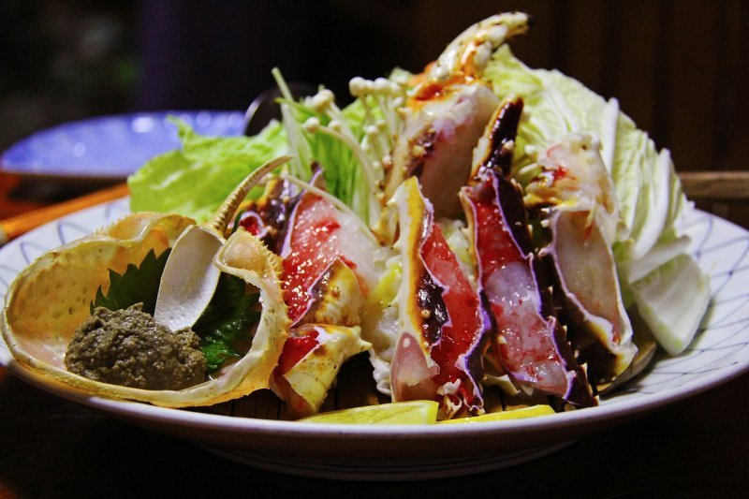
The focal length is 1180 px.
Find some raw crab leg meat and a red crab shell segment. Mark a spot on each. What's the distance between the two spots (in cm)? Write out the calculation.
Raw crab leg meat: pixel (517, 282), depth ≈ 46.3 cm
Red crab shell segment: pixel (434, 315), depth ≈ 44.8 cm
Difference across the image ≈ 3.5 cm
Depth difference = 46.3 - 44.8 = 1.5 cm
Straight-line distance = √(difference across the image² + depth difference²) = √(3.5² + 1.5²) = 3.8 cm
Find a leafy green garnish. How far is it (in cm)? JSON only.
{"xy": [200, 171], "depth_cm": 62.1}
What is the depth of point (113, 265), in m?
0.463
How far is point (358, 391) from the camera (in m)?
0.472
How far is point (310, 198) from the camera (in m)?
0.513
